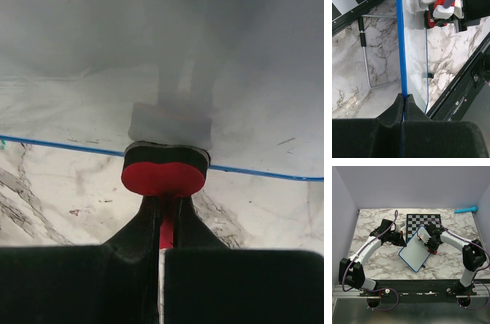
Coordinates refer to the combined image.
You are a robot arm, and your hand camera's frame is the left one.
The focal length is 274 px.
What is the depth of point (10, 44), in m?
0.07
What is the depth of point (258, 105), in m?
0.09
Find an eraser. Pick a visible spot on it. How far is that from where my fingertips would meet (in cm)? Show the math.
Where the fingertips would meet: pixel (172, 196), depth ≈ 14.9 cm
Eraser: pixel (165, 176), depth ≈ 11.7 cm
Forward = object depth − fingertip depth = 11.7 − 14.9 = -3.2 cm
Right of the fingertips ≈ -0.2 cm
Down from the fingertips ≈ -1.3 cm
Total distance = √(forward² + right² + down²) = √((-3.2)² + (-0.2)² + (-1.3)²) = 3.5 cm
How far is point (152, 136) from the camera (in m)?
0.11
